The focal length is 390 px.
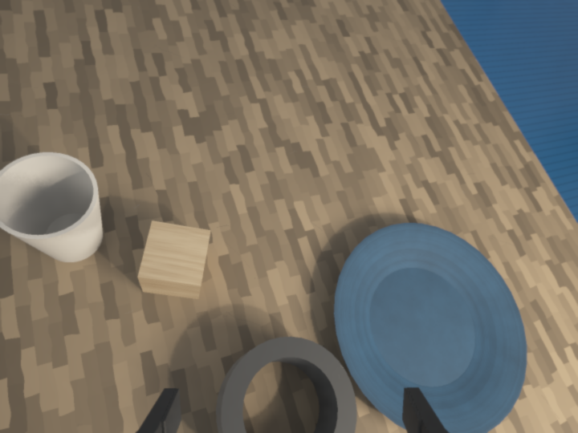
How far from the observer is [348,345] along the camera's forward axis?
364mm

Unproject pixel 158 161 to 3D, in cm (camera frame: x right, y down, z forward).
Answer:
(-13.8, -5.8, 41.5)

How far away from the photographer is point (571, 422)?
0.408 m

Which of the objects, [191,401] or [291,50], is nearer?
[191,401]

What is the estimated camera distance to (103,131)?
1.357 ft

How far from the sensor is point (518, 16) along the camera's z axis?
6.248 feet

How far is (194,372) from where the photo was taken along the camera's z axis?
13.43 inches

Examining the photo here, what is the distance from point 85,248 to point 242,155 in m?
0.190

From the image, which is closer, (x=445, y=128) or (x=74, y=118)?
(x=74, y=118)

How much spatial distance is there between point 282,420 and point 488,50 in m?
1.882

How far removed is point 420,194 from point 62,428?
428 mm

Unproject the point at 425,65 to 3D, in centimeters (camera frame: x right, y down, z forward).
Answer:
(20.4, -22.7, 58.7)

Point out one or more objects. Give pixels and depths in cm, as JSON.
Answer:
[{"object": "plate", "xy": [430, 327], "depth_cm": 40.9}, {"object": "cube", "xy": [173, 260], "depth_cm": 32.6}, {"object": "cup", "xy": [51, 205], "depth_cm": 34.6}]

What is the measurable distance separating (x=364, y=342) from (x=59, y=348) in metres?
0.269

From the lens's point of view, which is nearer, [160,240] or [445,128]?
[160,240]

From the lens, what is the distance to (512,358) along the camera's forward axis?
0.401 meters

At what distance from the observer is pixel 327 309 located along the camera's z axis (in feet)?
1.292

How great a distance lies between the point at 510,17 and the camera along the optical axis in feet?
6.175
